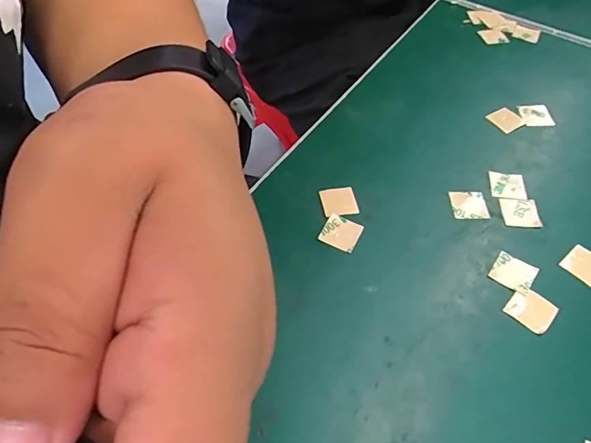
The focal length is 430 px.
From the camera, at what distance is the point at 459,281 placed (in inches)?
6.66

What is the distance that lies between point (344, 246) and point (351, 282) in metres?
0.017

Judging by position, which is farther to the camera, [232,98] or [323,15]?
[323,15]

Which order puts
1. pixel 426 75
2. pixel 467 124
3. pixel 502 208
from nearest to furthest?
pixel 502 208, pixel 467 124, pixel 426 75

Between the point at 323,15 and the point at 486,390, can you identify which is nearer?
the point at 486,390

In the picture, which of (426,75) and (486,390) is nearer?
(486,390)

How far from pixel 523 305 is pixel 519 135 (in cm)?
9.9

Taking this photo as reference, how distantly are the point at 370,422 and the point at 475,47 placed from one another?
23.2 cm

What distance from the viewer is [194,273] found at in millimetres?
86

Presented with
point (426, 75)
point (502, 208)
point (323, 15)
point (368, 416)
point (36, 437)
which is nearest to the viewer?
point (36, 437)

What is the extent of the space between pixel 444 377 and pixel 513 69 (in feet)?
0.628

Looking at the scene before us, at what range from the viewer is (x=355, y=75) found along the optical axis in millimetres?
526

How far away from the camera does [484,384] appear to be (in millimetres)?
148

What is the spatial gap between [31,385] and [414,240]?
0.468ft

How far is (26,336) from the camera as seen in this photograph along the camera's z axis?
0.260ft

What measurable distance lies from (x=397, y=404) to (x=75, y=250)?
11.2 cm

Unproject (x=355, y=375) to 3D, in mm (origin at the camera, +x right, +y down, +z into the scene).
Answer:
(21, 53, 149)

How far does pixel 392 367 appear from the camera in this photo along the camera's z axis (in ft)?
0.494

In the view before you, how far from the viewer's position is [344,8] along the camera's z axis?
0.526 m

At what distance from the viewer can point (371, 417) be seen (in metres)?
0.141

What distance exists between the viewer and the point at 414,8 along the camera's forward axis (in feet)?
2.067

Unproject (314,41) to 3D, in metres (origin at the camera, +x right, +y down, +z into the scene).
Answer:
(0.024, -0.222, 0.534)

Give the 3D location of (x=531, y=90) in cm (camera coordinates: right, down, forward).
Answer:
(13.2, -7.3, 24.1)
